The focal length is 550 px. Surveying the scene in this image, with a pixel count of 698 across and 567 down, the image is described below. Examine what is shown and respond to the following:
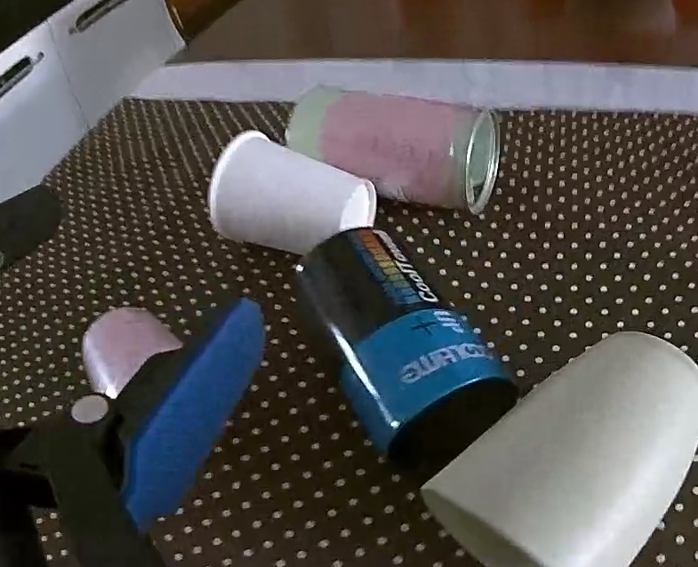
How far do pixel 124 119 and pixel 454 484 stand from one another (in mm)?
518

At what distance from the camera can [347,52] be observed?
0.546 m

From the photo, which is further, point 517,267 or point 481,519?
point 517,267

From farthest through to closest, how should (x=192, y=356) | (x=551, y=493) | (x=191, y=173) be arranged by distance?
(x=191, y=173) → (x=551, y=493) → (x=192, y=356)

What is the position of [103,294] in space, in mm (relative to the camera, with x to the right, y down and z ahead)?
(-180, 18, 374)

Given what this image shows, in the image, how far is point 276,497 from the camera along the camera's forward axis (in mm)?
259

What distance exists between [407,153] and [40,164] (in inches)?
47.61

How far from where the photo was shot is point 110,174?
0.476m

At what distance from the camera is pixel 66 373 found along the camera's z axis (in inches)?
13.19

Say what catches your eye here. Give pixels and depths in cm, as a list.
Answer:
- cream cup (574,487): 15.9 cm
- toppled cups (291,201): 32.0 cm
- blue can (406,345): 22.1 cm

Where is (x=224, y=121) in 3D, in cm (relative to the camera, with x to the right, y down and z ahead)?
(-12.2, -14.5, 49.5)

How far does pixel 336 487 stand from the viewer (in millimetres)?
257

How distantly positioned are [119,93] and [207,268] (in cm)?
126.5

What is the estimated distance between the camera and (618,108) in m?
0.386

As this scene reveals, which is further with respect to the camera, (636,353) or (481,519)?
(636,353)

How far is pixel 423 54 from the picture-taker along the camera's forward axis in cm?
51.3

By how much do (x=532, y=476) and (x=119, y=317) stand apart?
0.712ft

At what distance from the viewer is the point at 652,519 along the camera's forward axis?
0.164 meters
